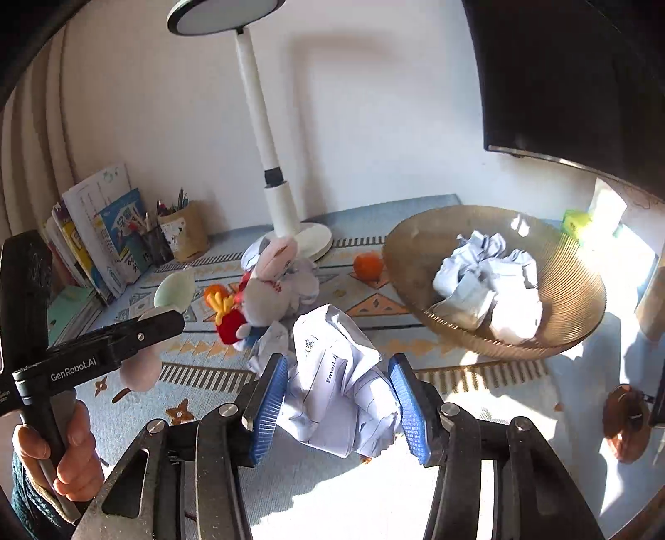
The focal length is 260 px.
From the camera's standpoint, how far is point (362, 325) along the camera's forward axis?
287 millimetres

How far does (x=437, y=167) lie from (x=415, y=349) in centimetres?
36.2

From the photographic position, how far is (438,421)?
0.070 m

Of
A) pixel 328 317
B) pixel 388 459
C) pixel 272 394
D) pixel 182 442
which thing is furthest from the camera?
pixel 388 459

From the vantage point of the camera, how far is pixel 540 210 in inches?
16.39

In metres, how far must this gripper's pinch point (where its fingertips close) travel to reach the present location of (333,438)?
0.038

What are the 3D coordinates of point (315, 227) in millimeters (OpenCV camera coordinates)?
(-39, -128, 477)

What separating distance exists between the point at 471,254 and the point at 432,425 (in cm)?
25.7

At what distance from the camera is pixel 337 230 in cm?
48.1

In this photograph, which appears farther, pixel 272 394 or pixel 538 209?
pixel 538 209

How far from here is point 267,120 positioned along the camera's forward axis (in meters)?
0.339

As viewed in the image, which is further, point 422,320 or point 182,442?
point 422,320

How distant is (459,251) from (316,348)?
24.6 centimetres

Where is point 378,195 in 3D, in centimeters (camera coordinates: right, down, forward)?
(8.5, -19.6, 47.5)

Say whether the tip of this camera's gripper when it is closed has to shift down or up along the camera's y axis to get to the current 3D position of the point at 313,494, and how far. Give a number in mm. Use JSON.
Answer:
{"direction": "down", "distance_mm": 118}

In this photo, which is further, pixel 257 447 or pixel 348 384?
pixel 348 384

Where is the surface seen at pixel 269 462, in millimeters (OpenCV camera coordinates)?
(-56, 142, 178)

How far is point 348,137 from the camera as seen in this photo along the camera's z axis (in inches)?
16.03

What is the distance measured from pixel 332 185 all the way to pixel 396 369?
44.4 cm

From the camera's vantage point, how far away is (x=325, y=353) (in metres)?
0.110

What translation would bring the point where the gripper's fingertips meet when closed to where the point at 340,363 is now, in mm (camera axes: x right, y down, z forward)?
(1, -6, -20)

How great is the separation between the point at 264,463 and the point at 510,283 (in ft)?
0.957

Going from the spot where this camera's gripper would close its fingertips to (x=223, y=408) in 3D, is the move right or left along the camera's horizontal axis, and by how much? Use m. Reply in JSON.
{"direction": "left", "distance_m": 0.039}

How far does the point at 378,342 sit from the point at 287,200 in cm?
30.0

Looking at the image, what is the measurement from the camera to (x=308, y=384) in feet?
0.357

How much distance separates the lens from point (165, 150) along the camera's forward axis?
43.0 cm

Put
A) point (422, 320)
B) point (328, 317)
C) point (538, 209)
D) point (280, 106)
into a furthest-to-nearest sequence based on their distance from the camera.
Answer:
point (538, 209) > point (280, 106) > point (422, 320) > point (328, 317)
